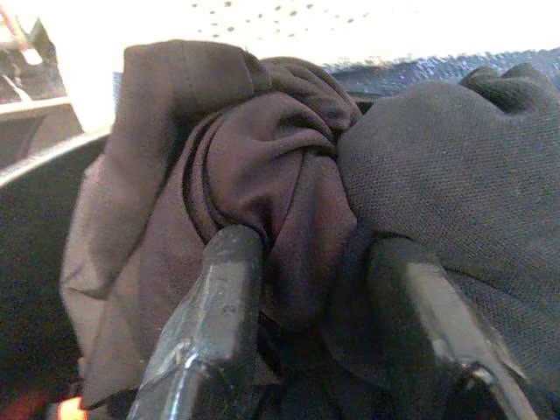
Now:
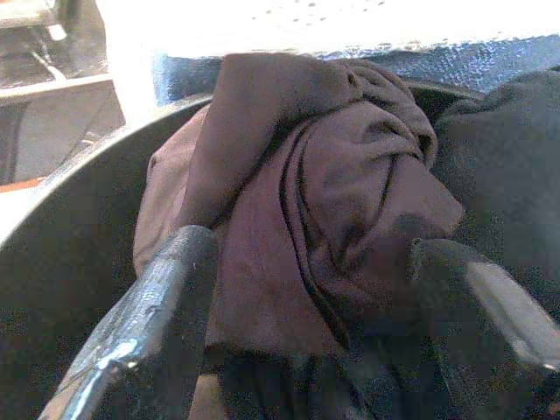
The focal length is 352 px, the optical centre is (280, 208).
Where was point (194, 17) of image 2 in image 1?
[140, 32]
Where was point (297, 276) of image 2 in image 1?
hidden
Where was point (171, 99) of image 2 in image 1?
hidden
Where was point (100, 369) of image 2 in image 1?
on the gripper
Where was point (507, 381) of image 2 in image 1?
on the gripper
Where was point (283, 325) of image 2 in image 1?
hidden
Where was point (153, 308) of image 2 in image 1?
on the gripper
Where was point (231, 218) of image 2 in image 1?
[145, 239]
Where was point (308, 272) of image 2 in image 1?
hidden
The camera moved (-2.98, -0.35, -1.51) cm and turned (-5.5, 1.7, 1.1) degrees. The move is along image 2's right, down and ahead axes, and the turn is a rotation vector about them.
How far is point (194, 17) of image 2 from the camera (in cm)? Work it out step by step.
Match in image 1: (140, 32)
Lens distortion: small
With the camera's turn undone = (140, 32) rotated by (5.5, -1.7, -1.1) degrees = (116, -12)
Shift in x = 116 - 194 = -78 px
Pixels from centre = 116 - 280 = -164 px
Depth = (focal length * move right - pixels from centre * move ahead) / shift = (352 * (-2.98) - (-164) * (-1.51)) / (-78) = (-1048.96 - 247.64) / (-78) = -1296.6 / (-78) = 16.6 cm
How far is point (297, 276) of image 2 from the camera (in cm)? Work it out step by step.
Match in image 1: hidden, so can't triangulate
Depth ~ 11.8 cm
